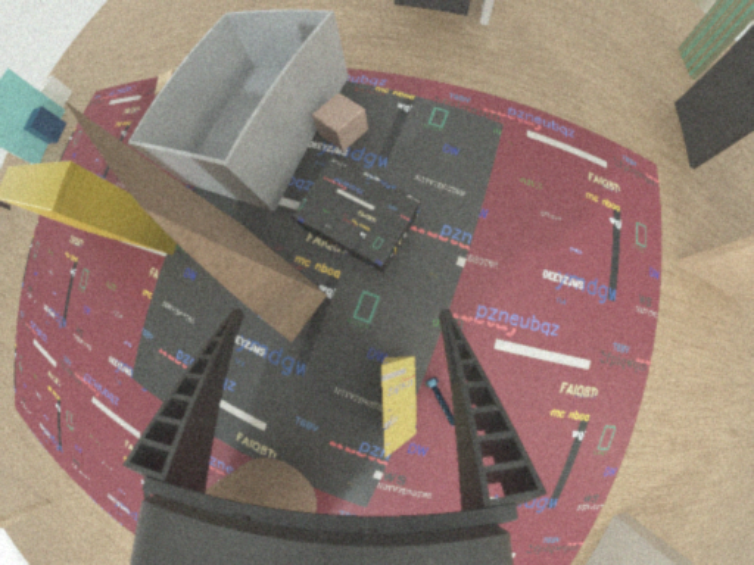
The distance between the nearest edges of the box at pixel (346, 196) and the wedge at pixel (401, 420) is 7 cm.
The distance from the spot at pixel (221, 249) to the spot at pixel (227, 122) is 27 cm.
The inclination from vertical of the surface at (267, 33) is 0°.
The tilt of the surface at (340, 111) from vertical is 90°.
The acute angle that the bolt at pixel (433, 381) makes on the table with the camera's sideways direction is 62°.
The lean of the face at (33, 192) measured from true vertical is 90°.
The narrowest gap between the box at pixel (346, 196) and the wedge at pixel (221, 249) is 3 cm.
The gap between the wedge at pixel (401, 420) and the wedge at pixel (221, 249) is 7 cm.
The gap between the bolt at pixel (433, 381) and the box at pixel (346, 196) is 9 cm.
